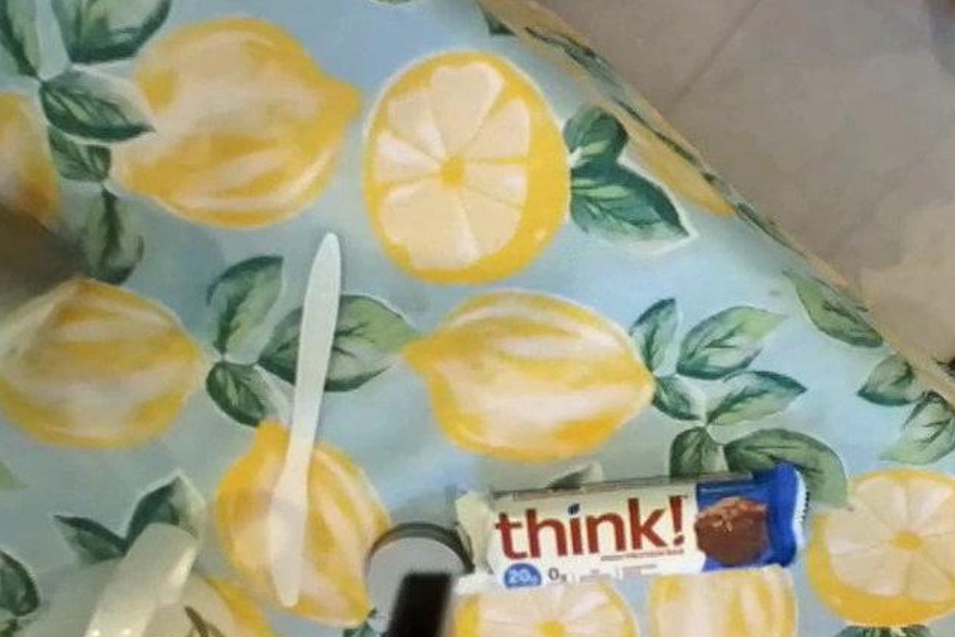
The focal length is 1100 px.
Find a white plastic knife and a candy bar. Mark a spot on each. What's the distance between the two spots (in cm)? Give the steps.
White plastic knife: at (326, 270), depth ~ 40.1 cm
Candy bar: at (679, 525), depth ~ 42.1 cm
Difference across the image ~ 16.2 cm
Depth difference = 42.1 - 40.1 = 2.0 cm
Distance = sqrt(difference across the image**2 + depth difference**2) = sqrt(16.2**2 + 2.0**2) = 16.3 cm
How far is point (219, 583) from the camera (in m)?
0.454
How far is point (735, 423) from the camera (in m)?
0.426
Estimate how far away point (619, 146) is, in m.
0.381
